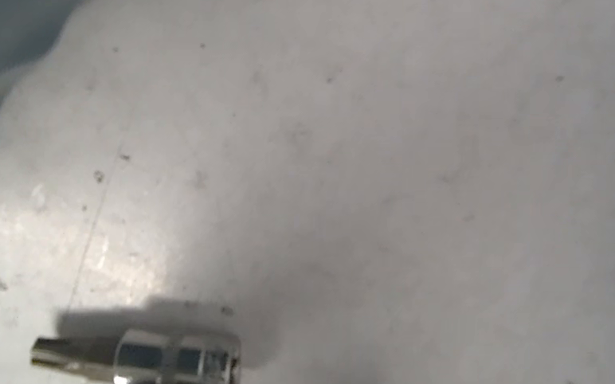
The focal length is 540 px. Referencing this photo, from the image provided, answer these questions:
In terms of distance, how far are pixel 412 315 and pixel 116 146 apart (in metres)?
0.057

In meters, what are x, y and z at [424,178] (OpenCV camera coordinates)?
(0.018, -0.002, 0.088)

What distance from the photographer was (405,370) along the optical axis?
0.324 feet

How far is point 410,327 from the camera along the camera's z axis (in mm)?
96

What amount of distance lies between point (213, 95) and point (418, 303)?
0.047m

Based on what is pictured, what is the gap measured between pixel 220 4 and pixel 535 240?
6.1cm

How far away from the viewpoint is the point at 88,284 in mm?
96

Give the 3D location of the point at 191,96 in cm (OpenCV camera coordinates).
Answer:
(-1.9, -1.5, 8.4)

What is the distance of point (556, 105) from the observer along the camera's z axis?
83 millimetres

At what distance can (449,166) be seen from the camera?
8.7 cm

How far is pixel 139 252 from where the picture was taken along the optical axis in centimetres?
9.3

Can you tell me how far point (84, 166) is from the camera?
0.088m

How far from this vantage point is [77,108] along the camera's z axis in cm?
8.5

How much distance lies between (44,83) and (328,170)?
4.9 cm

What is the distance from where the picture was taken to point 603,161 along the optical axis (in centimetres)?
8.6

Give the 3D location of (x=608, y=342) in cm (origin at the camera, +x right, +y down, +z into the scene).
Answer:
(4.8, 2.2, 9.6)

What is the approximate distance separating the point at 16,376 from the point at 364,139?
0.079 metres
